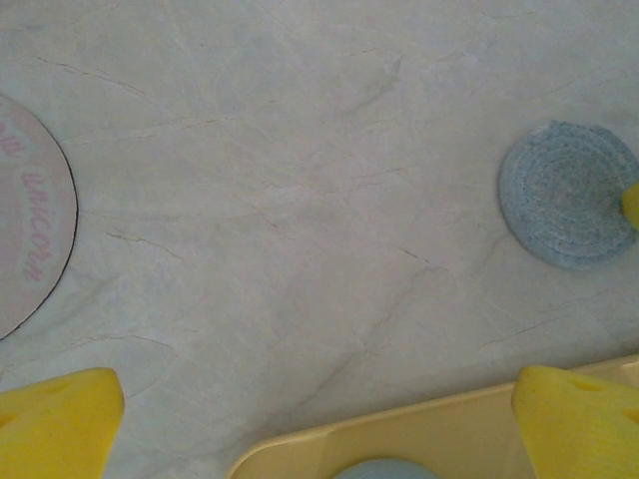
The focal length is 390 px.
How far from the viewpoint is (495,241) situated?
0.26 meters

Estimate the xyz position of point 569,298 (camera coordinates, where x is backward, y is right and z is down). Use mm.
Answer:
(-259, 170, 39)

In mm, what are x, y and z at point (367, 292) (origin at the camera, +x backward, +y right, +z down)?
(-250, 34, 33)

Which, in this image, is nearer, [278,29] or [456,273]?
[456,273]

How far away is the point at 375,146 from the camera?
267mm

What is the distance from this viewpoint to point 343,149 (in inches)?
10.43

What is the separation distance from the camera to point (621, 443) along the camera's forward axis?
6.2cm

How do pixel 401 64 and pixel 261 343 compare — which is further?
pixel 401 64

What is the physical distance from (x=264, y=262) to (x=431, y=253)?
109mm

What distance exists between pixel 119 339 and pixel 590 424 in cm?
23.6

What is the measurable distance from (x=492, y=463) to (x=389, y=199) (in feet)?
0.57

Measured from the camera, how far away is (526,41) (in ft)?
0.95

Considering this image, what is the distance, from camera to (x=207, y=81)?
0.875 ft

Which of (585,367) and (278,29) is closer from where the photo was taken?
(585,367)

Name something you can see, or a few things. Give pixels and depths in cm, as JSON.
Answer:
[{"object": "tray", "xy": [429, 439], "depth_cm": 23.4}]

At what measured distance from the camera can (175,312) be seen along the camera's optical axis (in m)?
0.24

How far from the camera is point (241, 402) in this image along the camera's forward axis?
0.23 metres

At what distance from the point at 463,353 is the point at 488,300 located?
3.8 cm
